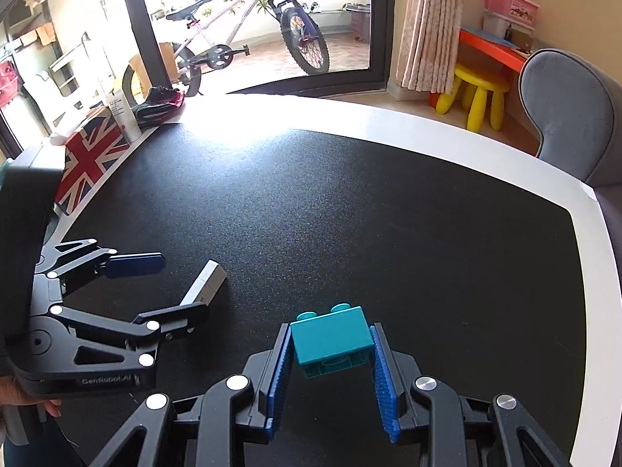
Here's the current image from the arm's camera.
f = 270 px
If the teal toy brick at x=330, y=342 and the bicycle at x=303, y=37 were slid sideways until both sat on one line of sight from the camera, which would be hidden behind the other, the bicycle at x=303, y=37 or the teal toy brick at x=330, y=342? the bicycle
Using a camera frame where z increases straight out from the lens, is the z value of the bicycle at x=303, y=37 larger than that of the teal toy brick at x=330, y=342? yes
